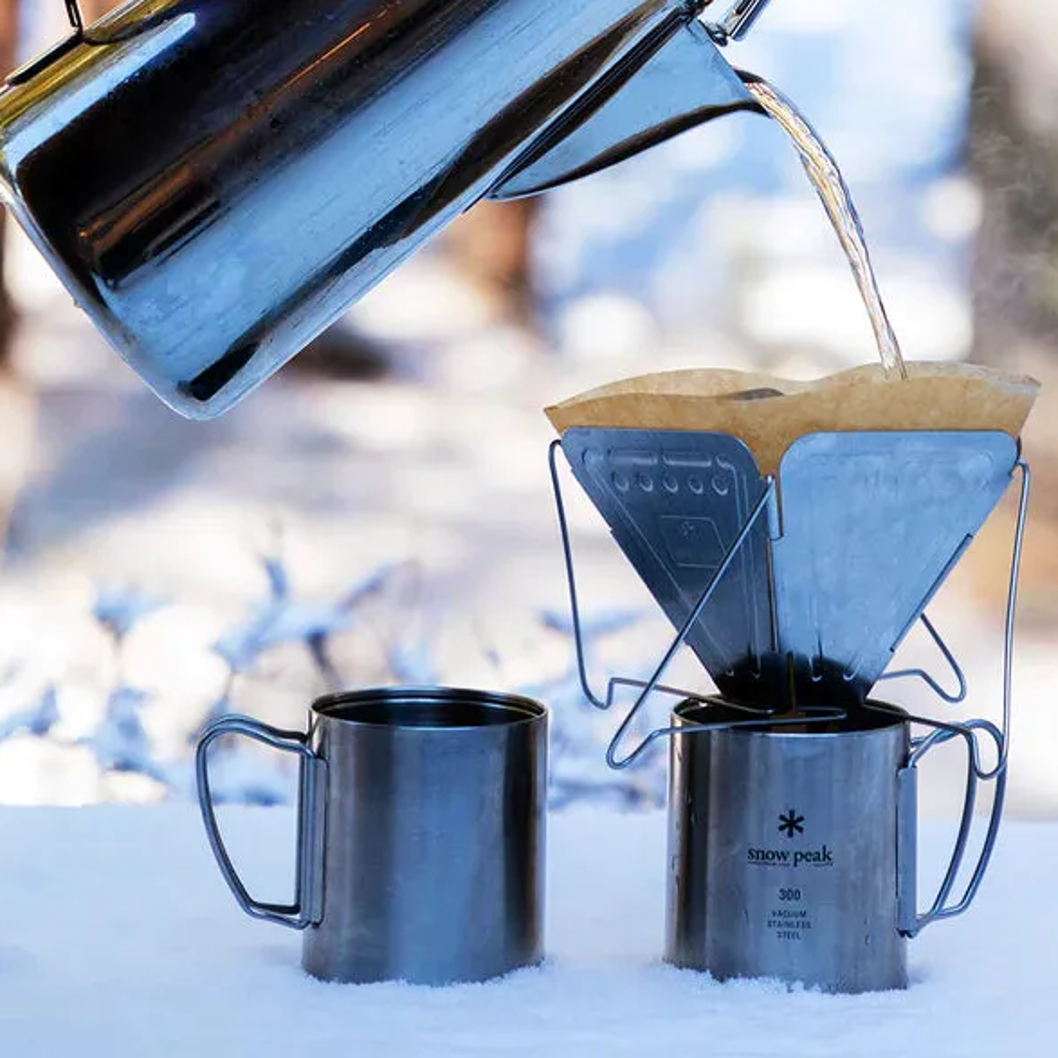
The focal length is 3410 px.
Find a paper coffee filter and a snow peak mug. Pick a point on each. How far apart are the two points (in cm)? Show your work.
Paper coffee filter: at (804, 406), depth ≈ 103.3 cm
Snow peak mug: at (408, 831), depth ≈ 103.5 cm
Difference across the image ≈ 17.7 cm
Depth difference = 103.5 - 103.3 = 0.2 cm
Straight-line distance = √(difference across the image² + depth difference²) = √(17.7² + 0.2²) = 17.7 cm
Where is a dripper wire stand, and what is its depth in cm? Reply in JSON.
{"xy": [828, 712], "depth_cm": 106.2}
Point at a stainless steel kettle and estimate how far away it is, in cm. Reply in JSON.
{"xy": [386, 49], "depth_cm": 101.4}
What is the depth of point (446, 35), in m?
1.017
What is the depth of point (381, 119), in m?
1.013
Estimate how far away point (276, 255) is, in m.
1.007
